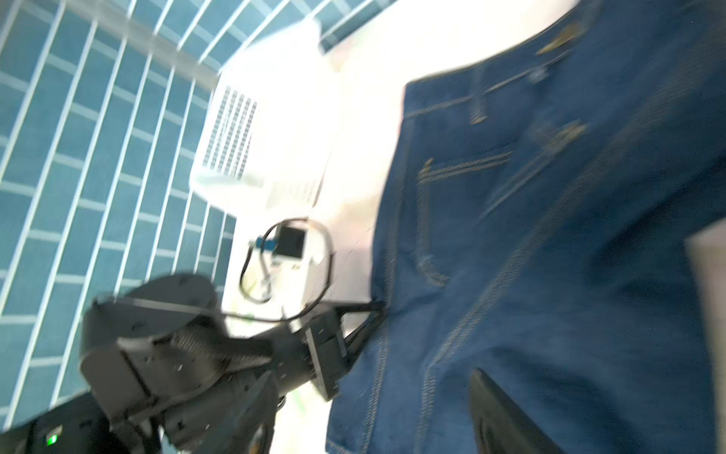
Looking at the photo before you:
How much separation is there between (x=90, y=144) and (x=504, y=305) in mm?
706

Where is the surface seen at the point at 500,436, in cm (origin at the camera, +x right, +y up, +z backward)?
(3.4, -4.9, -6.7)

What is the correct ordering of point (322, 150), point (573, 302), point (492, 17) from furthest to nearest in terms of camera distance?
1. point (322, 150)
2. point (492, 17)
3. point (573, 302)

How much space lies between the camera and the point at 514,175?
0.203 meters

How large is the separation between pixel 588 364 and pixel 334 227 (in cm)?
31.2

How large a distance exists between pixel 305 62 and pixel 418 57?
15.4 centimetres

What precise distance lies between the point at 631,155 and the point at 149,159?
738 mm

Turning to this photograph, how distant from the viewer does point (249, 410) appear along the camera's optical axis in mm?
73

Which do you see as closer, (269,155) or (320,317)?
(320,317)

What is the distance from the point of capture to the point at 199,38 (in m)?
0.541

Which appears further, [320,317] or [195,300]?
[320,317]

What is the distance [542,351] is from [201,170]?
2.095ft

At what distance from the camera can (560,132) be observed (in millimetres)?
179

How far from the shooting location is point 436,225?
278mm

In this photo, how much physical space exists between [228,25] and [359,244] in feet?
1.664

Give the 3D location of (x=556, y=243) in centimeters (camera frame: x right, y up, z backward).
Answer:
(12.9, -0.4, -17.6)

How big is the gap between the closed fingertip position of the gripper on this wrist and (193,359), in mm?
113

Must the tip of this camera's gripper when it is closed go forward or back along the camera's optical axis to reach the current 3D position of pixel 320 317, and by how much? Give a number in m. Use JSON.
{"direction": "forward", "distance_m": 0.126}

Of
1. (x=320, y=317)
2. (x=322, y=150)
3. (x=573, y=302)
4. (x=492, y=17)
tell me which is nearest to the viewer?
(x=573, y=302)

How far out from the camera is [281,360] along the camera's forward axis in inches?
8.10

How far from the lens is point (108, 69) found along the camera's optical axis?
497mm

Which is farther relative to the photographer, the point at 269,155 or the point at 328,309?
the point at 269,155

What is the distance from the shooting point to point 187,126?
596 mm

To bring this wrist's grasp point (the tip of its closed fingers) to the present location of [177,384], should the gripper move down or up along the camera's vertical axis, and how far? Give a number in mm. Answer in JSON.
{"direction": "down", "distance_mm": 30}

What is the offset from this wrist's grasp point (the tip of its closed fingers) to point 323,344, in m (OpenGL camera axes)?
(-0.037, -0.034, -0.119)

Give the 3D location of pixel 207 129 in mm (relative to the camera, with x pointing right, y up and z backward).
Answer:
(-346, 213, -547)

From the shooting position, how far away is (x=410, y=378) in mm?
258
